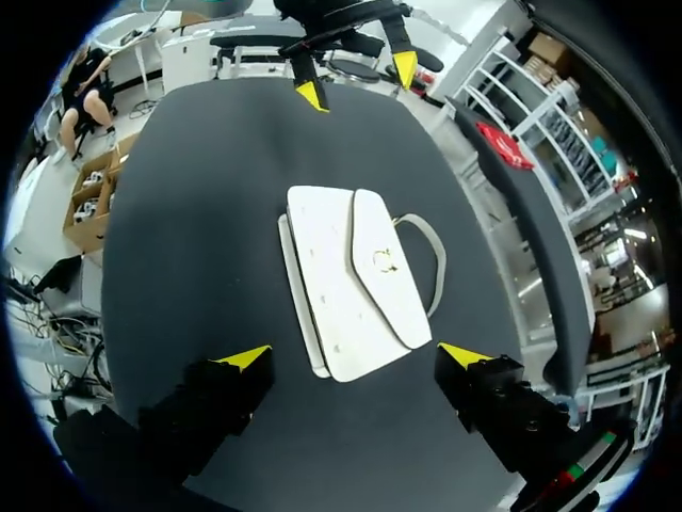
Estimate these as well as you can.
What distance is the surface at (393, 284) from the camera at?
I'd estimate 235 mm.
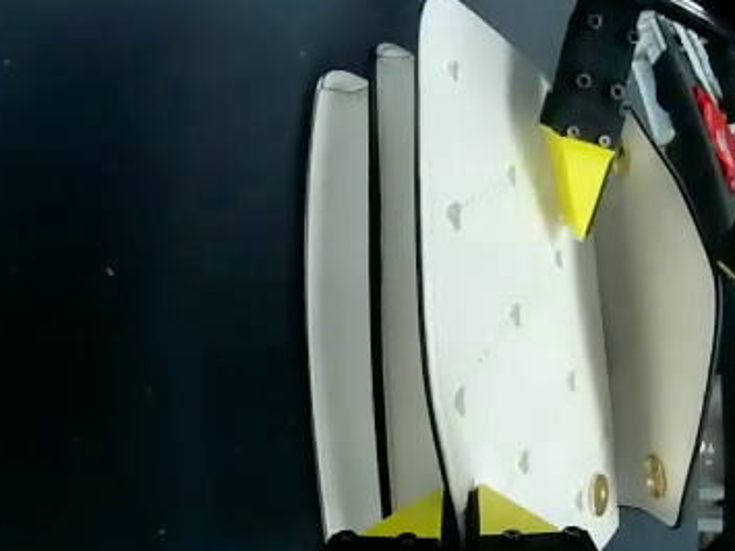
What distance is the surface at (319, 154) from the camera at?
I'd estimate 156 mm.
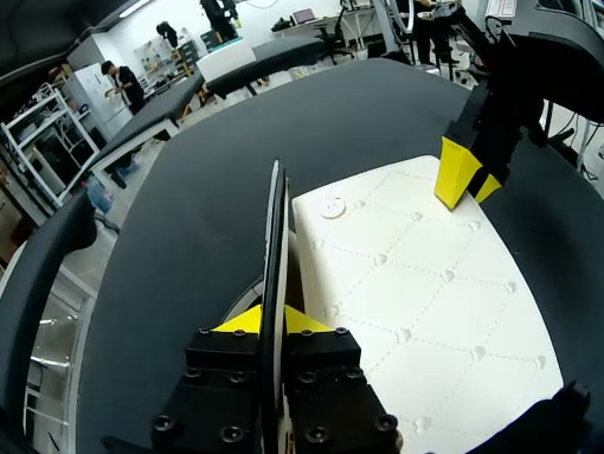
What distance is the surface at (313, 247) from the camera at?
I'd estimate 172 mm.
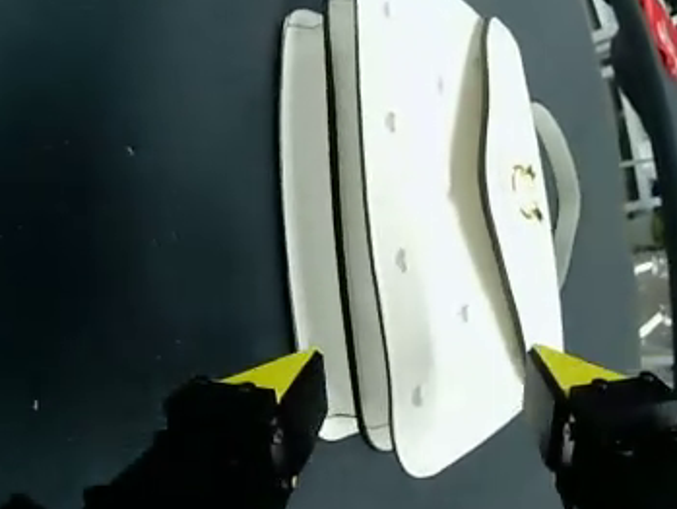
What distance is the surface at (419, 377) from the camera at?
I'd estimate 133 mm.
